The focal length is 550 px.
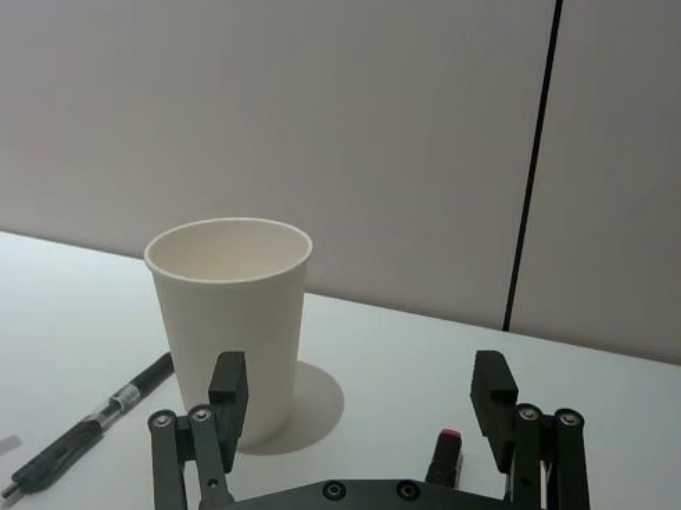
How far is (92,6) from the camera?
45.2 centimetres

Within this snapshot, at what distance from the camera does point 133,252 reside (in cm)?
54.4

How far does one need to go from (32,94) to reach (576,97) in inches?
18.77

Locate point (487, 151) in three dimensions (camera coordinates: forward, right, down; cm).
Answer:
(39.0, 10.4, -7.4)

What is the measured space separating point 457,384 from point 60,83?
0.436 metres

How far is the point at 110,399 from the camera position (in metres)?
0.330

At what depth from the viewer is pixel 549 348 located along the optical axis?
41.3 cm

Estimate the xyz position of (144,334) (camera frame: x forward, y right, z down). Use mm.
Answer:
(413, -150, 61)

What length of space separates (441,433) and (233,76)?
309mm

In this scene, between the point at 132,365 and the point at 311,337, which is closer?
the point at 132,365

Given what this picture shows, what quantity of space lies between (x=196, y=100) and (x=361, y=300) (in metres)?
0.220

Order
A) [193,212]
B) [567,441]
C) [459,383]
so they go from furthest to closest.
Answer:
1. [193,212]
2. [459,383]
3. [567,441]

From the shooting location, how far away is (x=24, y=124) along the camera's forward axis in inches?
20.76

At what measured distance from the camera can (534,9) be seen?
1.134 feet

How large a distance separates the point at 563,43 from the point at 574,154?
0.073 metres

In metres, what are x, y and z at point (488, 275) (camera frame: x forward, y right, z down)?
(0.426, 0.115, 0.016)

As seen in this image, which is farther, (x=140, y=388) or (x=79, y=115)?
(x=79, y=115)

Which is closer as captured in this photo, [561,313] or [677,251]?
[677,251]

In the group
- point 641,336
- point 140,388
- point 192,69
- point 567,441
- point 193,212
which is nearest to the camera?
point 567,441

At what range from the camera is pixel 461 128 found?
0.389 meters

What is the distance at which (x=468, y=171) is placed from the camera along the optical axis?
1.312 ft

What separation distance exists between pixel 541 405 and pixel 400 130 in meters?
0.213

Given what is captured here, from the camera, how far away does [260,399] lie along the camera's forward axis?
295 millimetres
